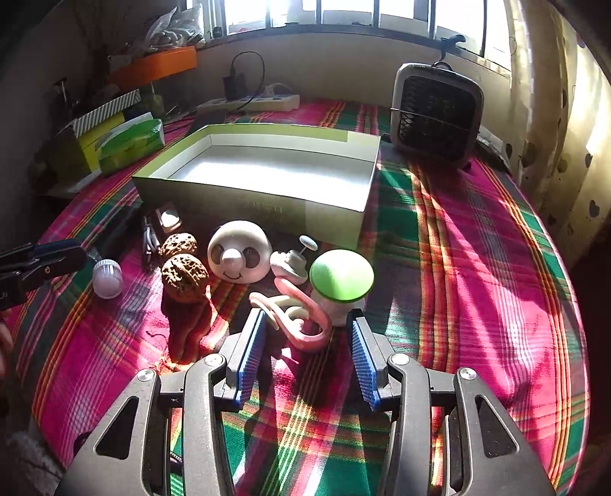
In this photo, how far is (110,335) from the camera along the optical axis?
0.399ft

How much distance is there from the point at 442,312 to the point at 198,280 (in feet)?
0.515

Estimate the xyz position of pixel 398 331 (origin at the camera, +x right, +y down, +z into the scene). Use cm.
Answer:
(5.6, 4.5, 12.7)

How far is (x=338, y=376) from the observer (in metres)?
0.112

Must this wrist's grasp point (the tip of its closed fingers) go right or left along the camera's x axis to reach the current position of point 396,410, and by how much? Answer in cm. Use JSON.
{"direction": "right", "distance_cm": 3.0}

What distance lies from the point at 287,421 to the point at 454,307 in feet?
0.414

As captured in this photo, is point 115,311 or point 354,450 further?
point 115,311

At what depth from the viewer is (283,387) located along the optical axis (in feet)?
0.357

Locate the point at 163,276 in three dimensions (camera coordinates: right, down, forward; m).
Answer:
(-0.085, 0.012, 0.124)

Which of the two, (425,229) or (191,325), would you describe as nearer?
(191,325)

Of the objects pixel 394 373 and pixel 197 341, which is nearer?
pixel 394 373

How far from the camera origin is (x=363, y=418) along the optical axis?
0.315ft

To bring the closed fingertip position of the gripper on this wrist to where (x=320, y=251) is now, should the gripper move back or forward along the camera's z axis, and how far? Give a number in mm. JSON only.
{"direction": "forward", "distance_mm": 39}

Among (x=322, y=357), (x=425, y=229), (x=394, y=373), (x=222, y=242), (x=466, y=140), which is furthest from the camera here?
(x=466, y=140)

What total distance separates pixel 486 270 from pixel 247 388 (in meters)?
0.193

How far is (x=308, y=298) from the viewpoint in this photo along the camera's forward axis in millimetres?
127

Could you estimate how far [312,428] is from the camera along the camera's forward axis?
0.094 m

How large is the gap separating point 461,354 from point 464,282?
0.189 ft

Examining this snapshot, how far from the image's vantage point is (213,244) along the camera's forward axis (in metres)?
0.147

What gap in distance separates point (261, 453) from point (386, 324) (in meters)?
0.101

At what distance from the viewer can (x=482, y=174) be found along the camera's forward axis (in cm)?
26.8

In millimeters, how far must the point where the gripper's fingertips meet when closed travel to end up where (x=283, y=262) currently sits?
37

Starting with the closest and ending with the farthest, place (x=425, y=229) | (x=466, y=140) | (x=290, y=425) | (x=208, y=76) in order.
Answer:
(x=290, y=425)
(x=425, y=229)
(x=466, y=140)
(x=208, y=76)

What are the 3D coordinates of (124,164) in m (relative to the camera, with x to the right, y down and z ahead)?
(-0.317, -0.162, 0.303)

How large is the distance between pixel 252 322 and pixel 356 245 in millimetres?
98

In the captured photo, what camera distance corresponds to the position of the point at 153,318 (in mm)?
133

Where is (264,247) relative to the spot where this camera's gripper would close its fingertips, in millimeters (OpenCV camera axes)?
(-26, -42, 17)
